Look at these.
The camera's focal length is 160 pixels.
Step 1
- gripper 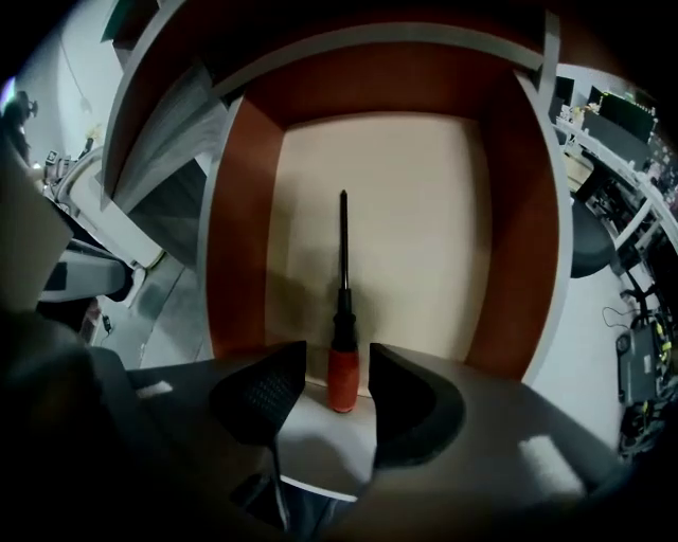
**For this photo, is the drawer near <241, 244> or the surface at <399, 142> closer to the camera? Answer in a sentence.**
That's the surface at <399, 142>.

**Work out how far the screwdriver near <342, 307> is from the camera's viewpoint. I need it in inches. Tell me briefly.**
Around 4.5 in.

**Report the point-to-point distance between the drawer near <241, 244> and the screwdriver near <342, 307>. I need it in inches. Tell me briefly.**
Just about 3.5 in.

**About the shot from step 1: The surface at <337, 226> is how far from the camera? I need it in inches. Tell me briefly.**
Roughly 4.2 in.

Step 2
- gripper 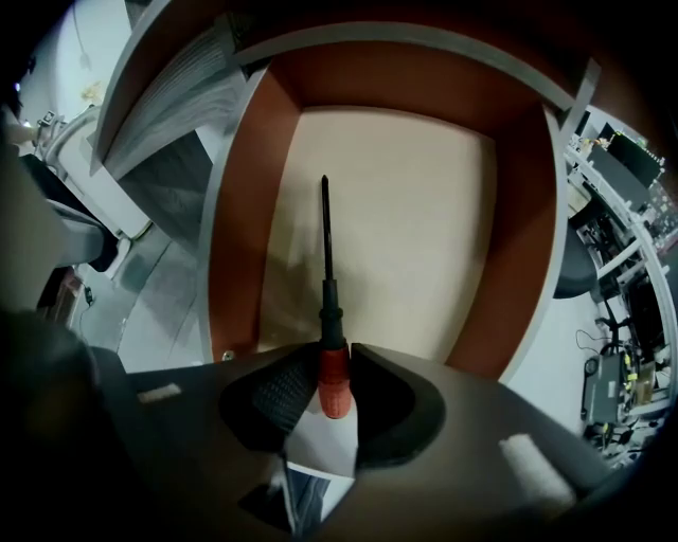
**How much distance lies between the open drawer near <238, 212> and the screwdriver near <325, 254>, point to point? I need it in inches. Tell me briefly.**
Looks like 2.7 in.

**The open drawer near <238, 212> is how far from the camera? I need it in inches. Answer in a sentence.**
It's 3.9 in away.

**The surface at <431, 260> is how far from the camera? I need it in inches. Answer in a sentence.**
The depth is 3.6 in.

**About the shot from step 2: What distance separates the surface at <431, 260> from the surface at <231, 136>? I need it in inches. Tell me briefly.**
Straight line: 6.1 in.

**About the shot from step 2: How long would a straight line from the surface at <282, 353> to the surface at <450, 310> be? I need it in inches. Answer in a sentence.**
That's roughly 4.2 in.

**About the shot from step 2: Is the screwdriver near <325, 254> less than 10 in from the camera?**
Yes.

